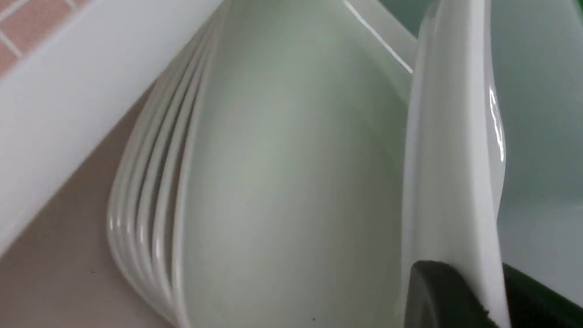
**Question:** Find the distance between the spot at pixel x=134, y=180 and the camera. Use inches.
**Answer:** 8.4 inches

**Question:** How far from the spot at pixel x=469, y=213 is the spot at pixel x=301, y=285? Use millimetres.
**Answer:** 169 millimetres

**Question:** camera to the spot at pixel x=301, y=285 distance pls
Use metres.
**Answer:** 0.269 metres

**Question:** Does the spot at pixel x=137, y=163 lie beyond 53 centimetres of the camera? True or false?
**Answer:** false

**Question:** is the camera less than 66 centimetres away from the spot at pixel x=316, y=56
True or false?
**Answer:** true

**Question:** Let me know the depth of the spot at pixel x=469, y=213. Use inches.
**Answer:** 4.4 inches

